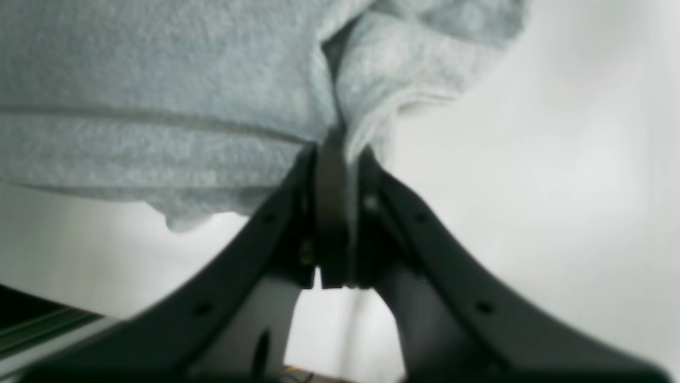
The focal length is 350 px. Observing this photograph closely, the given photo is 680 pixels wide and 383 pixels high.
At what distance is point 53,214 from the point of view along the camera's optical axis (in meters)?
0.263

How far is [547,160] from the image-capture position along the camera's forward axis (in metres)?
0.169

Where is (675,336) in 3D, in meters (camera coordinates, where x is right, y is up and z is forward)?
(0.162, -0.070, 0.163)

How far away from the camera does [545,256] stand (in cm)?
17.5

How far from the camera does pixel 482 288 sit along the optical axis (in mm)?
63

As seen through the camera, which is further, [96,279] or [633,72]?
[96,279]

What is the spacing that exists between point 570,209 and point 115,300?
297 millimetres

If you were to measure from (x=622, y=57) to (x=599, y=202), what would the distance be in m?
0.070

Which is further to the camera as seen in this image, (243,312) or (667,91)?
(667,91)

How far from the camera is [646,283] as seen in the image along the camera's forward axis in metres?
0.164

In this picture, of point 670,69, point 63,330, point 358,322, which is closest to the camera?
point 670,69

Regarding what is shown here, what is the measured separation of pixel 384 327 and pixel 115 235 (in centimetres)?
19.5

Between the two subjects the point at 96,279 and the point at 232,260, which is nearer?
the point at 232,260

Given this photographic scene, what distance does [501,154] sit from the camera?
0.570 feet

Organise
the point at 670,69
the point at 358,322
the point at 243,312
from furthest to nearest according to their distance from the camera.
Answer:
the point at 358,322, the point at 670,69, the point at 243,312

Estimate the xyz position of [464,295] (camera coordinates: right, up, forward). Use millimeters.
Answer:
(22, -18, 60)

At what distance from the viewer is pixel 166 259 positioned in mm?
235

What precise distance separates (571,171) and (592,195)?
0.051 feet

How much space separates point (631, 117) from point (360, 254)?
6.11 inches

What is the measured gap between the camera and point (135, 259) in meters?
0.244

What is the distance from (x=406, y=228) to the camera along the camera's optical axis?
79 mm

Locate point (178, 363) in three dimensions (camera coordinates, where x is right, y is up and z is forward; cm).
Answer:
(-2.2, -2.3, 4.8)

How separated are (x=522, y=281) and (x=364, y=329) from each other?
0.094 meters
